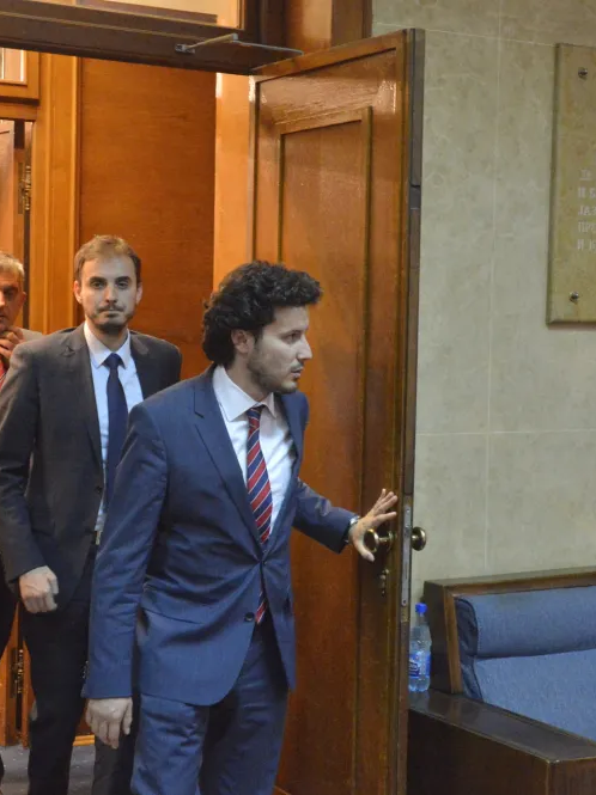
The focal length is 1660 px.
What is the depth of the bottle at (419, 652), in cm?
458.0
